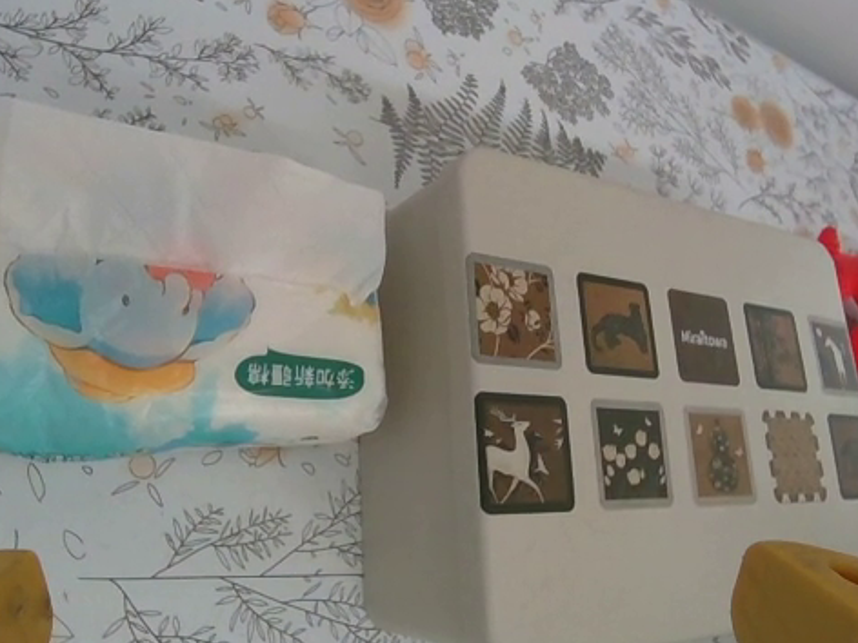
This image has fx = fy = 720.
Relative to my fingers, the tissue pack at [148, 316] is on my left.
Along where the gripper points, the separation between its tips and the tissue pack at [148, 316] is 0.123 m.
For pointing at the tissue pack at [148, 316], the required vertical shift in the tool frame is down.
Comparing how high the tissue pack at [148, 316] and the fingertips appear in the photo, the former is higher.
